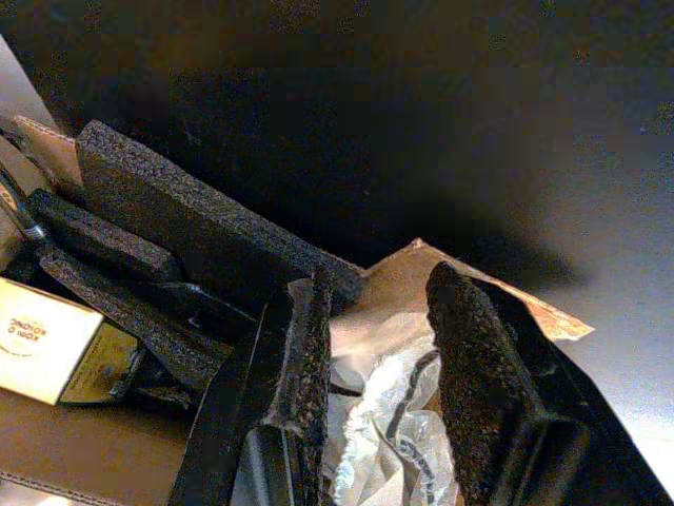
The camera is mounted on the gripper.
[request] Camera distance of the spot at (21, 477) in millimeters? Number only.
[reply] 256
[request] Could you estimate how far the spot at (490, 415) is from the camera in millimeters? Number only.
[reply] 68
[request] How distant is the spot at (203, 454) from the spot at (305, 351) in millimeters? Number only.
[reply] 22
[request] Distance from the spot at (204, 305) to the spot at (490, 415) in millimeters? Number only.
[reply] 328
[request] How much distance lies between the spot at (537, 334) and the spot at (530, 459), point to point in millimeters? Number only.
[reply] 20
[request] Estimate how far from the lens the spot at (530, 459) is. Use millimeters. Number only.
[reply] 63
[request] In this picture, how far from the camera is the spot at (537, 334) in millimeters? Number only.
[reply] 72
